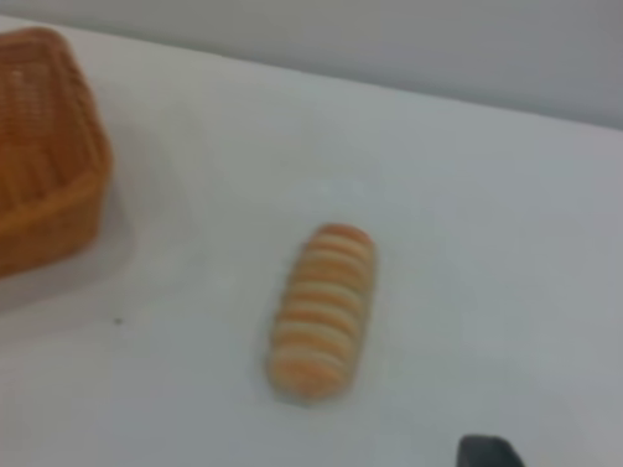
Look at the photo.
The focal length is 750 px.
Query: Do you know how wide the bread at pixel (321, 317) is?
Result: It's about 60 millimeters across.
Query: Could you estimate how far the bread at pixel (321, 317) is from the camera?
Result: Depth: 517 millimeters.
